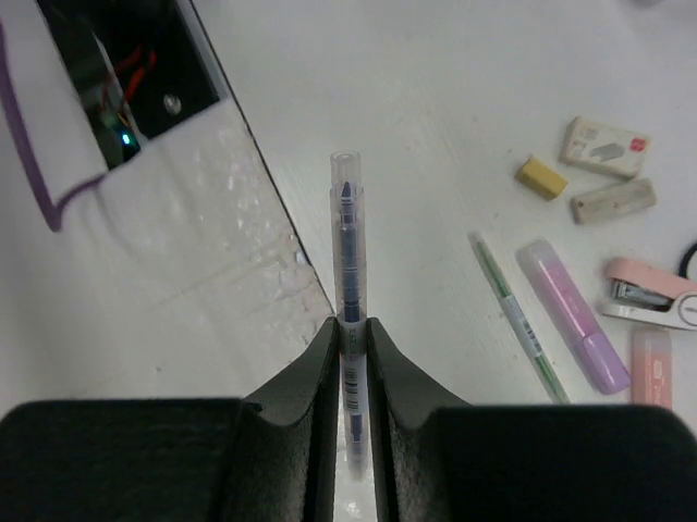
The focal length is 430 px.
Prompt: How far off is the purple marker @ [574, 315] from the pink-orange marker @ [651, 370]?
Response: 0.063 m.

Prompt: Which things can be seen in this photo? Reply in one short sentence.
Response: There is a black gripper, a blue pen-like item, a green pen-like stick, a pink and purple marker, a stapler, some eraser-like blocks and a purple cable.

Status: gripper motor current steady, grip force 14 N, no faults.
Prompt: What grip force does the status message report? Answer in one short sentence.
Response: The reported grip force is 14 N.

Prompt: Tell me the distance from the viewpoint to the green pen @ [521, 318].
Response: 0.313 m.

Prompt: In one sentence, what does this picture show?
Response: A black two-fingered gripper holds a slim clear-and-blue stick-like item above a white surface with stationery scattered on the right.

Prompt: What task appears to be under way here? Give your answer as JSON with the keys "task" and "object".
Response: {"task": "picking up or moving an item", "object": "slim clear-and-blue pen-like item"}

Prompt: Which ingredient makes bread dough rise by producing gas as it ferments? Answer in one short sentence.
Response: Yeast makes bread dough rise.

Prompt: Please report the distance between the lens and the thin blue pen @ [349, 245].
Response: 0.118 m.

